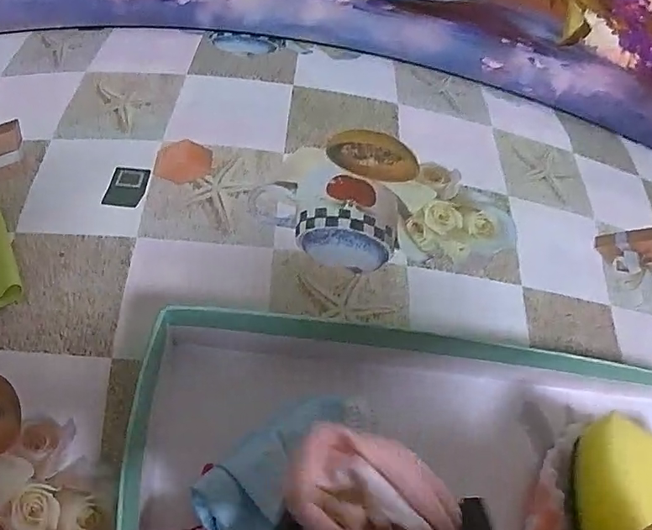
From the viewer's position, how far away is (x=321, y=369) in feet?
0.692

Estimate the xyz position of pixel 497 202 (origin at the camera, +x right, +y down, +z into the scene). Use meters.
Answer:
(0.100, -0.040, 0.292)

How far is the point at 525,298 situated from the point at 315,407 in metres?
0.149

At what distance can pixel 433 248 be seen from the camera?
264 mm

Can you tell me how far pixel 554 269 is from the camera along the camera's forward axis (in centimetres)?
27.7

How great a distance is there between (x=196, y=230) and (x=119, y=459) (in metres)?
0.111

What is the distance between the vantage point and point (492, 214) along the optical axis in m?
0.286

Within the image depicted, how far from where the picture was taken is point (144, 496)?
173mm

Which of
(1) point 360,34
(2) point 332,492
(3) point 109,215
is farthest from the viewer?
(1) point 360,34

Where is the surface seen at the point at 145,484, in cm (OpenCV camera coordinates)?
(-7.1, 8.0, 17.5)

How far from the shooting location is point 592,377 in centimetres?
22.6

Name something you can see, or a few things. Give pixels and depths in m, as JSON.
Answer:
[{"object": "teal-rimmed white tray", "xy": [382, 343], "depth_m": 0.208}]

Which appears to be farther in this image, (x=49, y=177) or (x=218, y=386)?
(x=49, y=177)

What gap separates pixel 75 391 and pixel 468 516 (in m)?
0.164

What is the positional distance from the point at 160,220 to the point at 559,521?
0.228 metres

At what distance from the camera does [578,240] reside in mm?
294

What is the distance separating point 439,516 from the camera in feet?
0.352

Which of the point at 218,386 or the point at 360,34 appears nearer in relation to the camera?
the point at 218,386
